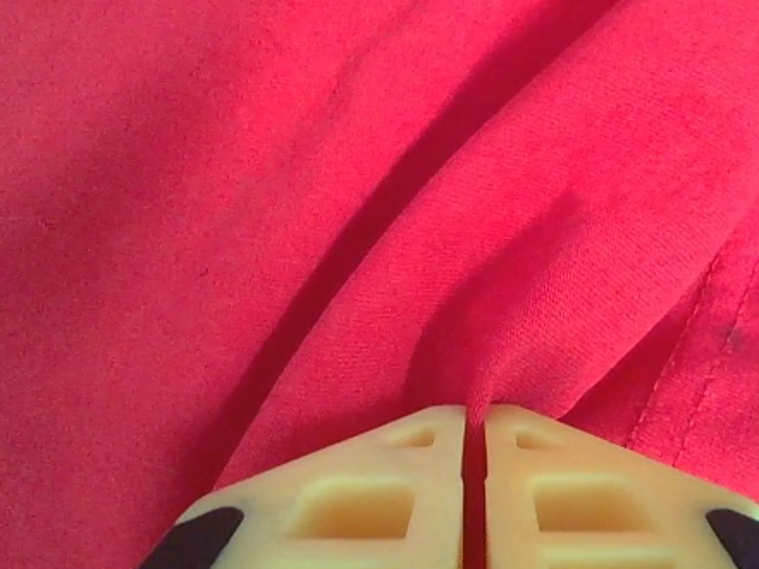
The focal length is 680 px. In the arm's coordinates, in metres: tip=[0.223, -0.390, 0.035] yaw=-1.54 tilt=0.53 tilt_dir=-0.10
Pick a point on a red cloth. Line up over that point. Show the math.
Red cloth: pixel (346, 104)
Where the gripper would land: (468, 422)
Offset right in the picture ≈ -0.019 m
Offset up in the picture ≈ 0.049 m
Picture right, in the arm's axes = (cos(yaw), sin(yaw)) = (cos(-1.54), sin(-1.54)) = (0.031, -1.000)
Picture up, in the arm's axes = (-sin(yaw), cos(yaw)) = (1.000, 0.031)
Move = offset right * picture right + offset up * picture up = -0.019 * (0.031, -1.000) + 0.049 * (1.000, 0.031) = (0.048, 0.021) m
New position = tip + move = (0.223, -0.390) + (0.048, 0.021) = (0.271, -0.369) m
Distance to move = sqrt(0.048^2 + 0.021^2) = 0.052 m
Lined up already (within 0.02 m)? 0.052 >= 0.02, so no
